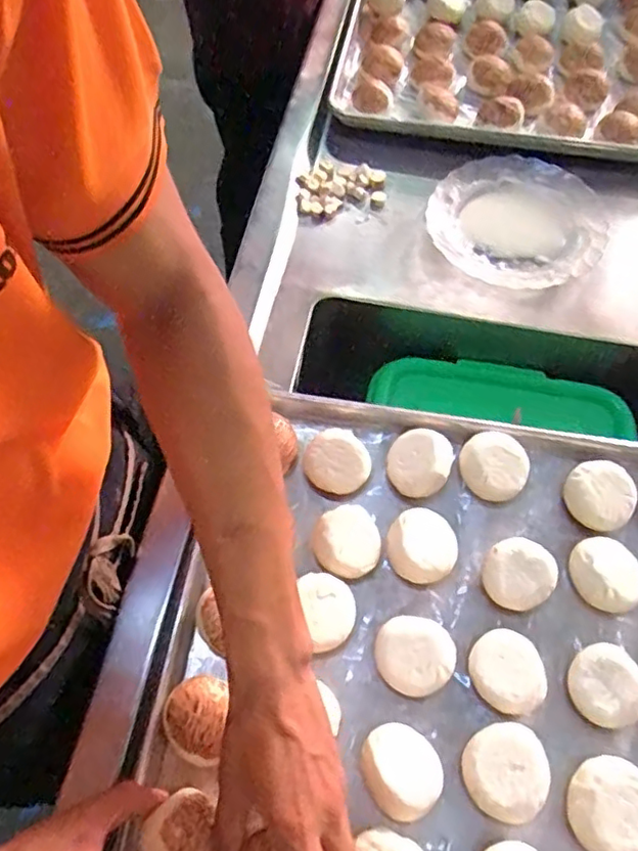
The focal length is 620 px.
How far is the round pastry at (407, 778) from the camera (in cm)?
42.7
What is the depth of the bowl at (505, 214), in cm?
66.9
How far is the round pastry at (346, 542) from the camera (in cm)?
50.7
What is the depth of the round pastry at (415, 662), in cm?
46.2
